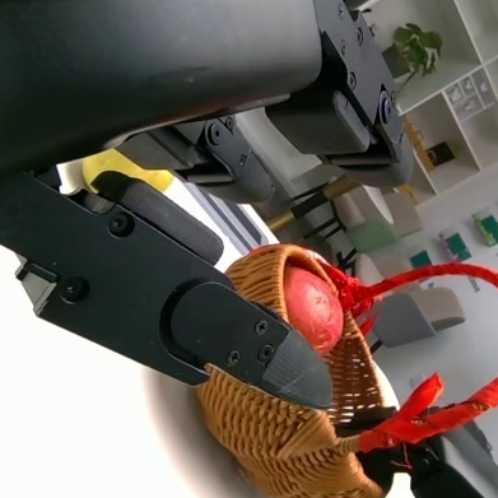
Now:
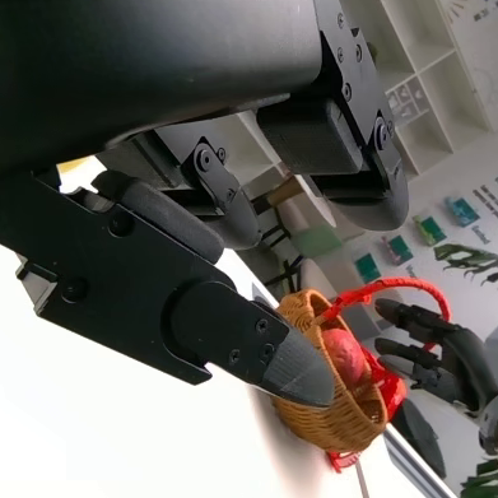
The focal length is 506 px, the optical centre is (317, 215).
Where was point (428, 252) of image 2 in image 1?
[489, 255]
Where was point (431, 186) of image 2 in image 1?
[493, 183]
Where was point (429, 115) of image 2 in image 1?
[494, 108]
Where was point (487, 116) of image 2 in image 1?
out of view
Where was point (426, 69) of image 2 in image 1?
[493, 60]
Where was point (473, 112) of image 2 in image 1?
out of view
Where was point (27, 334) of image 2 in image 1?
[93, 414]
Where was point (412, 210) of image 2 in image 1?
[471, 208]
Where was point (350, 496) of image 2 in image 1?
out of view
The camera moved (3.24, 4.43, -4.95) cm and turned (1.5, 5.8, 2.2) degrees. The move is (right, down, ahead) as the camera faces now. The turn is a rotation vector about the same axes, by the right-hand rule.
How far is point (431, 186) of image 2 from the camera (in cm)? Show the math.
In image 1: (493, 183)
Lens distortion: small
Corrected for the turn = (493, 183) rotated by (-1.5, -5.8, -2.2) degrees = (436, 191)
Parallax in x = 436 − 431 = 5 px, too small to triangulate
Depth by eye ≈ 417.1 cm
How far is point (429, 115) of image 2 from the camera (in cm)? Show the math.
In image 1: (494, 108)
Lens distortion: small
Corrected for the turn = (494, 108) rotated by (-1.5, -5.8, -2.2) degrees = (434, 119)
Parallax in x = 434 − 429 = 5 px, too small to triangulate
Depth by eye ≈ 430.1 cm
